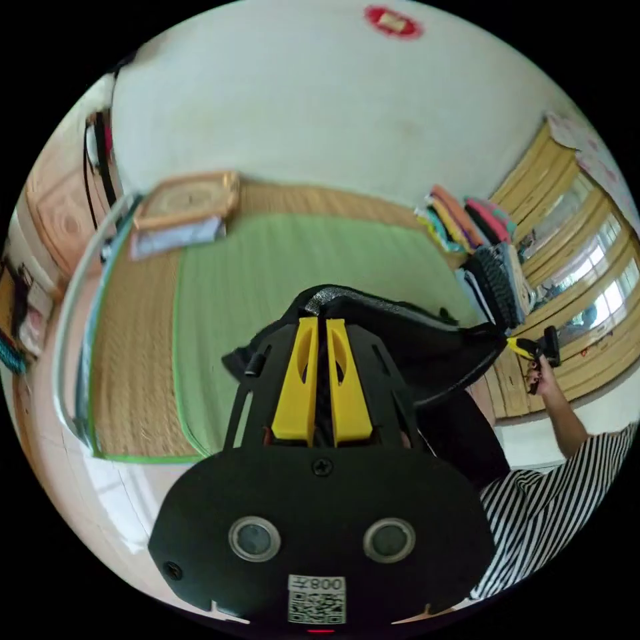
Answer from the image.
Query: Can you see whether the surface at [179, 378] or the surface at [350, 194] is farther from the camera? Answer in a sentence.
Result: Of the surface at [179, 378] and the surface at [350, 194], the more distant from the viewpoint is the surface at [350, 194].
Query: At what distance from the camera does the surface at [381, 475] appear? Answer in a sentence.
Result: In this image, the depth of the surface at [381, 475] is roughly 0.044 metres.
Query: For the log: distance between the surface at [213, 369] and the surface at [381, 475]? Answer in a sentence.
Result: Measured point to point, the surface at [213, 369] and the surface at [381, 475] are 0.317 metres apart.
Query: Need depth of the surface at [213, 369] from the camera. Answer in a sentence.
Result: The camera is separated from the surface at [213, 369] by 0.284 metres.
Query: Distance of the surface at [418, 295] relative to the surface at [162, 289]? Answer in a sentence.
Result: distance from the surface at [162, 289] to the surface at [418, 295] is roughly 0.681 metres
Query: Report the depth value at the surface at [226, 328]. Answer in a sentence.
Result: Along the camera's viewing axis, the surface at [226, 328] is 0.325 metres out.
